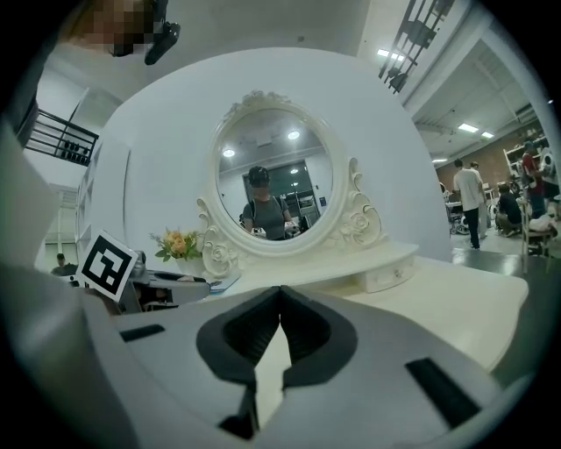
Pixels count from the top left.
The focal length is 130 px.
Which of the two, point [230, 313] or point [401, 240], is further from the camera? point [401, 240]
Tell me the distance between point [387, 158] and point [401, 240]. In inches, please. 12.6
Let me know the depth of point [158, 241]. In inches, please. 15.1
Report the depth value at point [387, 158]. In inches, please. 16.0
